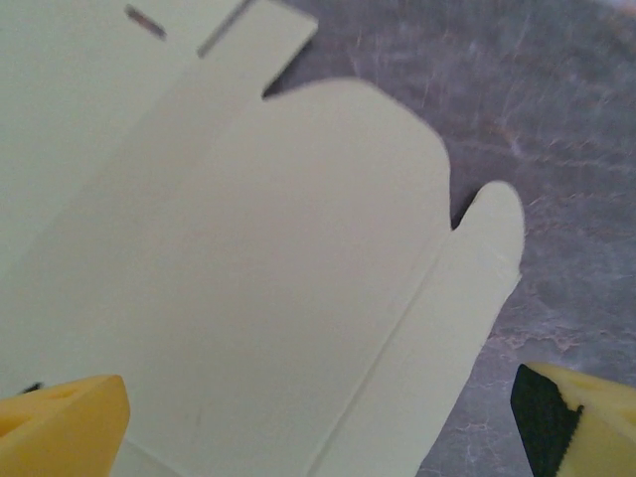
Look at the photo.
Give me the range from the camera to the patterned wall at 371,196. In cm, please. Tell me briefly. I can't spot any patterned wall.
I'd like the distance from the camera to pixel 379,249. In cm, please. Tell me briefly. Maybe 17.3 cm.
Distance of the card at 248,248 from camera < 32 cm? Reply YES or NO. YES
